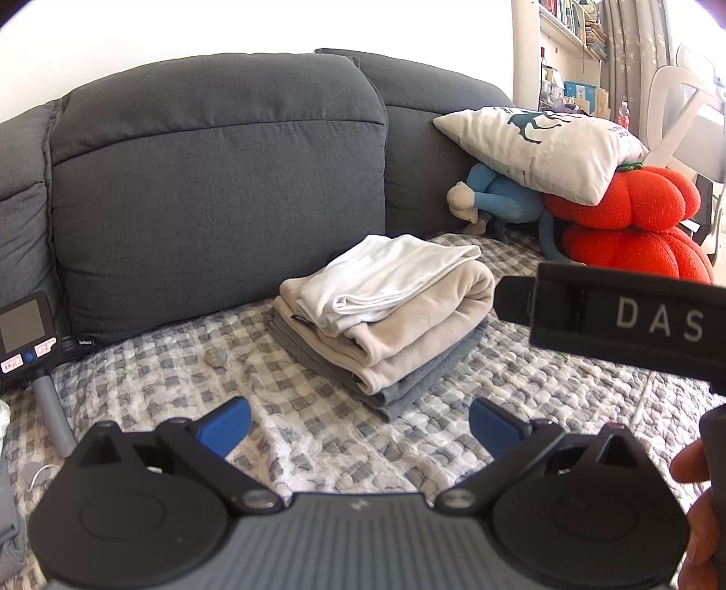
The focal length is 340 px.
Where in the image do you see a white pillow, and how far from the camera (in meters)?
(544, 145), 0.489 meters

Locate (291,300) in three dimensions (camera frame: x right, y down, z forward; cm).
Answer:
(-8.7, -2.5, 43.5)

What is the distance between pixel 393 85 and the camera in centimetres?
59.8

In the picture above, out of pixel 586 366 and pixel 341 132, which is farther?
pixel 341 132

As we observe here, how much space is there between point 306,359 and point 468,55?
3.830ft

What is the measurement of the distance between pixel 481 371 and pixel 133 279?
44.9 centimetres

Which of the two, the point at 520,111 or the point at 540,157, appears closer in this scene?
the point at 540,157

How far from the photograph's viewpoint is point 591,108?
1.336 m

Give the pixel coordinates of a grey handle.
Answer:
(53, 416)

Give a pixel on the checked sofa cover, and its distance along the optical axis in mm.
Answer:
(317, 435), 297 mm

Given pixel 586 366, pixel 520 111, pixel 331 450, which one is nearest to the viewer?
pixel 331 450

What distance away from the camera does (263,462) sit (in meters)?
0.267

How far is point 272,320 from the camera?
44.1 cm

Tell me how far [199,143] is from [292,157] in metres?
0.140

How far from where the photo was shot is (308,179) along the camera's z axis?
0.469 m

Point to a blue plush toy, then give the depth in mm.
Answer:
(499, 199), 571 mm

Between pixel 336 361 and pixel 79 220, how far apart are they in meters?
0.408

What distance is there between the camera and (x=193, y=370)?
368 mm

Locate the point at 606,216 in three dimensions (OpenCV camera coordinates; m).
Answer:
(0.441, -0.183, 0.463)

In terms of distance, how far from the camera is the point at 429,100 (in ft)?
2.084

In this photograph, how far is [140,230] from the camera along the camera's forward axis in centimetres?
36.6
